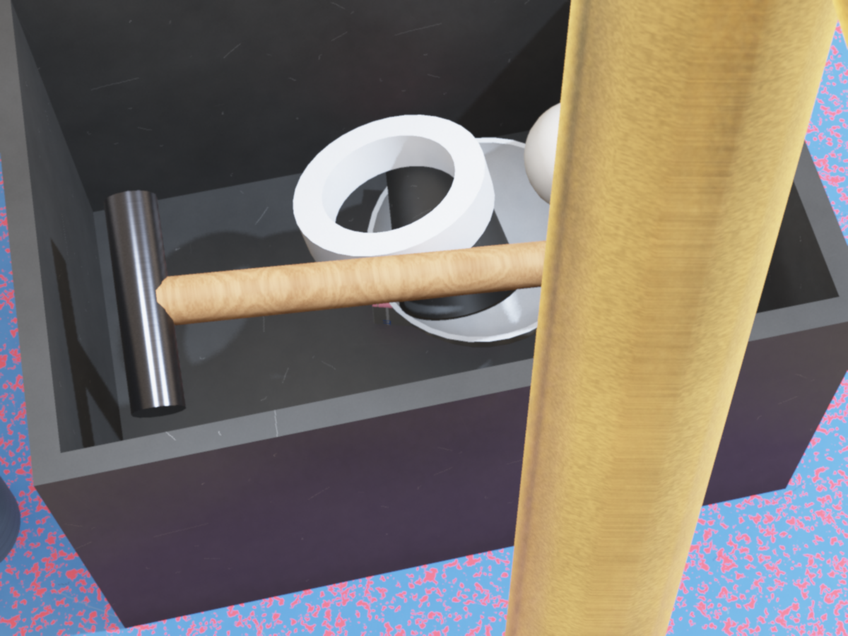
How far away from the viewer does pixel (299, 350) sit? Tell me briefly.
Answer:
About 96.1 cm from the camera.
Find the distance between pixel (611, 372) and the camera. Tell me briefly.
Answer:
It's roughly 41.9 cm from the lens.
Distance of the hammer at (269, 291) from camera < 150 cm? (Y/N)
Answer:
Y
